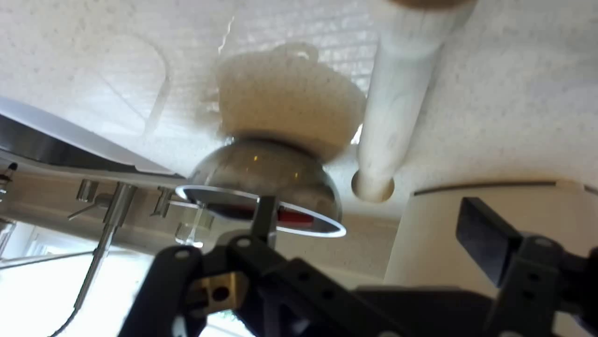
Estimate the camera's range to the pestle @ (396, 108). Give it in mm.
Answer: It's roughly 251 millimetres from the lens.
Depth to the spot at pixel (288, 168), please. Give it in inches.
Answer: It's roughly 13.0 inches from the lens.
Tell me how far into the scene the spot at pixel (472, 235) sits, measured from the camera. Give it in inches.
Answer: 5.8 inches.
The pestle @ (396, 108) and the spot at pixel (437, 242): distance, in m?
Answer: Close to 0.202 metres.
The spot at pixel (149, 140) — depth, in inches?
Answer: Around 19.0 inches.
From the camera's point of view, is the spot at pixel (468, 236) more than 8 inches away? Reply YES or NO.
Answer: NO
